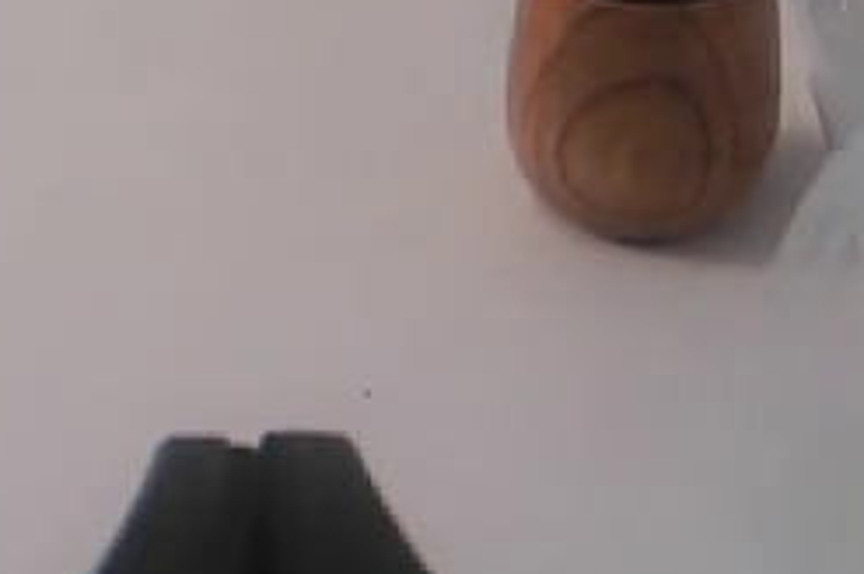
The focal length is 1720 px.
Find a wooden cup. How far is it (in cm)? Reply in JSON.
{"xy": [645, 43], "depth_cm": 38.6}
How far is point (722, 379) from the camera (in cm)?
36.4
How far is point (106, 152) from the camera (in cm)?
46.7
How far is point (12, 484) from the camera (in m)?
0.345
